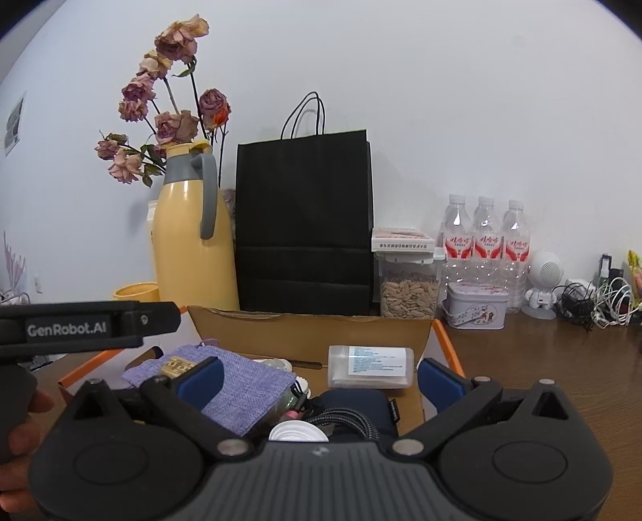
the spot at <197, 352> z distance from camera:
10.6in
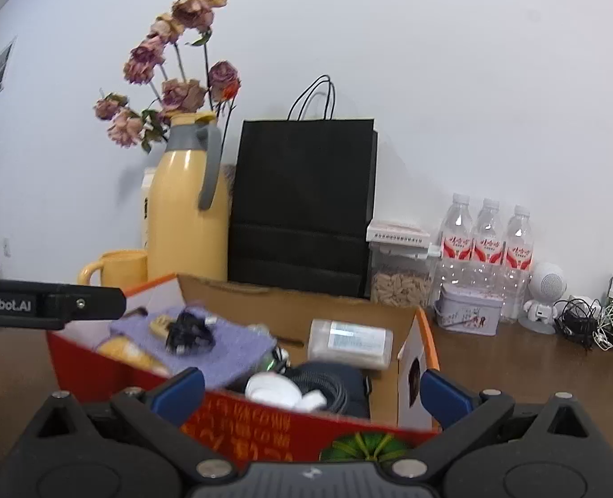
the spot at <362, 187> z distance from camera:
21.0in
